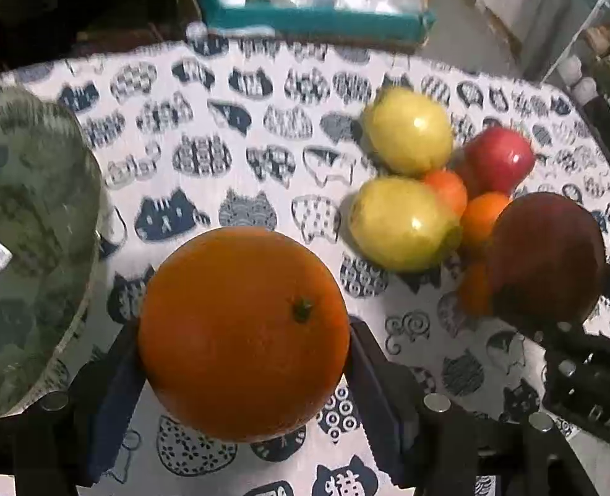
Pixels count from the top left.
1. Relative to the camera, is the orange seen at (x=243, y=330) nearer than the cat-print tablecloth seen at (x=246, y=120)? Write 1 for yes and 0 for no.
1
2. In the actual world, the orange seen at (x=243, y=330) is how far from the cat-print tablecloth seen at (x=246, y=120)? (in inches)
9.2 in
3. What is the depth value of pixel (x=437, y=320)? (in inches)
10.7 in
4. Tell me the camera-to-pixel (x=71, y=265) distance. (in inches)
8.2 in
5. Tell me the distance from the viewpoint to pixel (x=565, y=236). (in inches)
5.9 in
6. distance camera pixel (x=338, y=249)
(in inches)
10.6 in
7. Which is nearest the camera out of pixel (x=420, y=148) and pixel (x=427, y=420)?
pixel (x=427, y=420)
